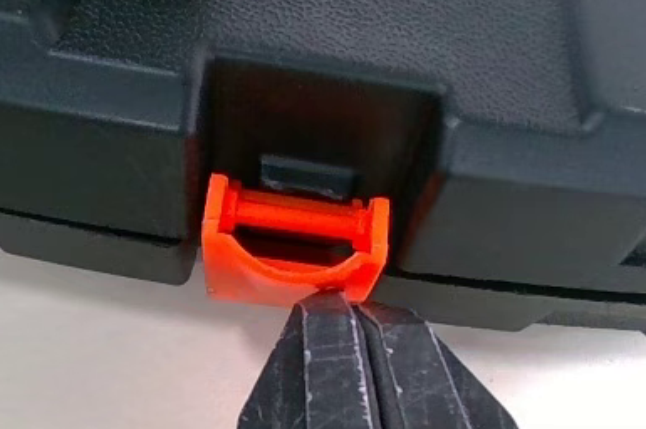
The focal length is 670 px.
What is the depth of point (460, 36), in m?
0.09
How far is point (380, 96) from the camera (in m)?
0.09
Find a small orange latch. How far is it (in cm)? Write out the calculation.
Pixel: (242, 275)
Edges: (201, 234), (385, 260)
Size in the image = √((385 − 201)² + (260 − 234)²) = 186 px
True size ≈ 2.6 cm
Depth = focal length × true size / size in the image = 670 × 2.6 / 186 = 9.4 cm
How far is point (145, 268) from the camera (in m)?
0.12
